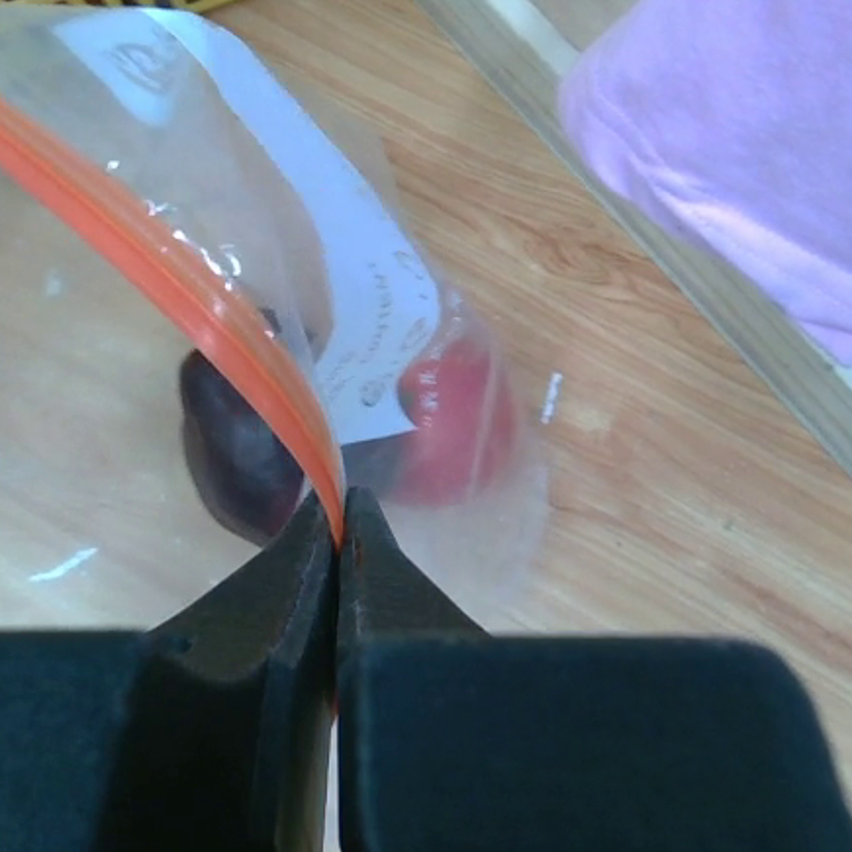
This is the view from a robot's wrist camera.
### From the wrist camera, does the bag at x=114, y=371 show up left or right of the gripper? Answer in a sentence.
The bag at x=114, y=371 is positioned to the gripper's left.

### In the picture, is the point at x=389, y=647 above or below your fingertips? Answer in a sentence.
The point at x=389, y=647 appears below the fingertips in the picture.

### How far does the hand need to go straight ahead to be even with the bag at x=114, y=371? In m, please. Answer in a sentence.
The forward offset of the bag at x=114, y=371 from the gripper's fingertips along the approach axis is 0.173 m.

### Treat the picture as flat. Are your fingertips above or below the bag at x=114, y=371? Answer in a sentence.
The fingertips appear below the bag at x=114, y=371 in the picture.

